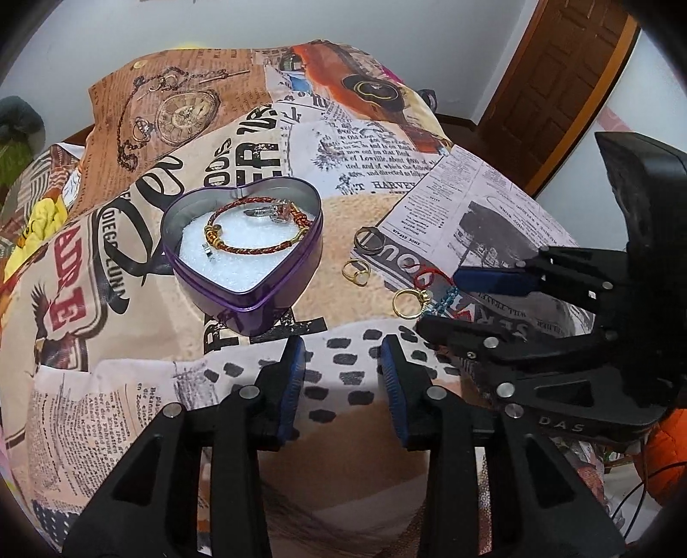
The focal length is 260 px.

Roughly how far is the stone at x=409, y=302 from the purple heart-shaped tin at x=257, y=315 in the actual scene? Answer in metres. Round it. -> Approx. 0.09 m
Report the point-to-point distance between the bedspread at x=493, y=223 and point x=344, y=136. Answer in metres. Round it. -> Approx. 0.18 m
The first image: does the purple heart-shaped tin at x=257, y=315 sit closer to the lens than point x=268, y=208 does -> Yes
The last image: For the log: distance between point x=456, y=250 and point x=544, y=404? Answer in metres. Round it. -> Approx. 0.14 m
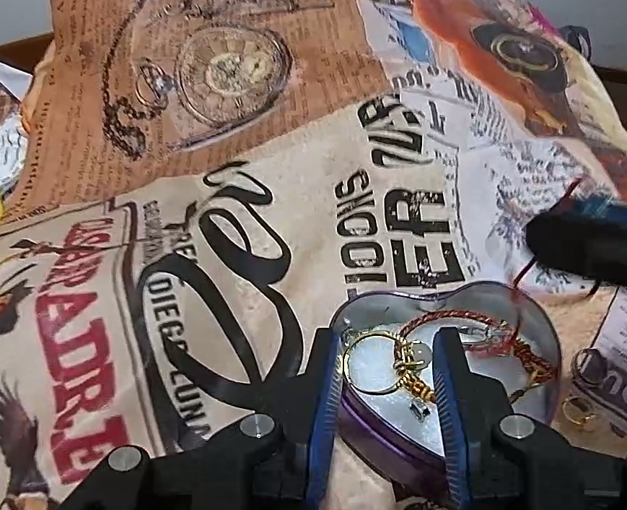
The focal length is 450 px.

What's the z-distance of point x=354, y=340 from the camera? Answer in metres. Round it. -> Approx. 0.19 m
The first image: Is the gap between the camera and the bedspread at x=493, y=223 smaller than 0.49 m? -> Yes
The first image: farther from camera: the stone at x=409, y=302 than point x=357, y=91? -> No
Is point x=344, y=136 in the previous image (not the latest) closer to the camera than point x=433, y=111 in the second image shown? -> Yes
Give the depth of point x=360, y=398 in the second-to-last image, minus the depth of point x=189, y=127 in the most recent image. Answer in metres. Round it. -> -0.31 m
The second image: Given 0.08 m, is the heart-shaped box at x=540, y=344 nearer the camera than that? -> No
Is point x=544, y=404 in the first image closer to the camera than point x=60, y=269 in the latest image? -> Yes
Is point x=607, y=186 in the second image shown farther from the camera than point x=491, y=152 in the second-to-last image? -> No
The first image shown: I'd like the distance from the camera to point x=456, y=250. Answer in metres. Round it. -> Approx. 0.19 m
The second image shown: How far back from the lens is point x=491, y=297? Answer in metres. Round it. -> Approx. 0.19 m
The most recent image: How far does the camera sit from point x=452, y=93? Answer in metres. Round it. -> Approx. 0.37 m
